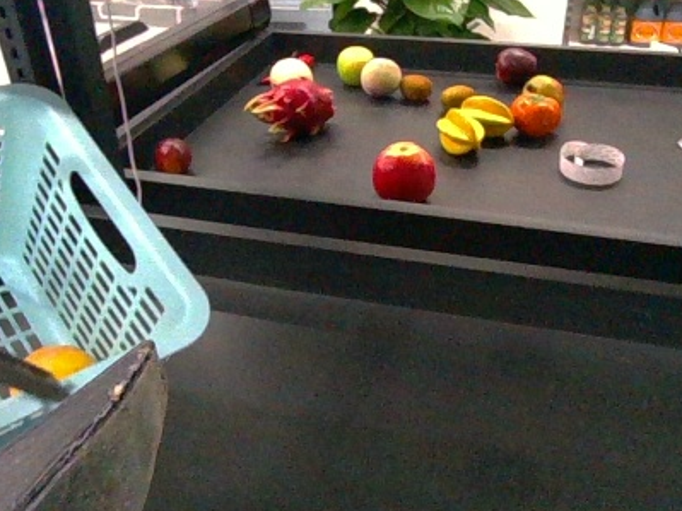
Of the dragon fruit and the red apple near (404, 171), which has the smaller depth?
a: the red apple
b: the dragon fruit
Answer: a: the red apple
Any idea how wide the dragon fruit is?
a: 22 cm
b: 11 cm
Answer: b: 11 cm
Please give distance of the dragon fruit near (298, 106) from the red apple near (404, 171).
a: 14 cm
b: 7 cm
c: 28 cm
Answer: c: 28 cm
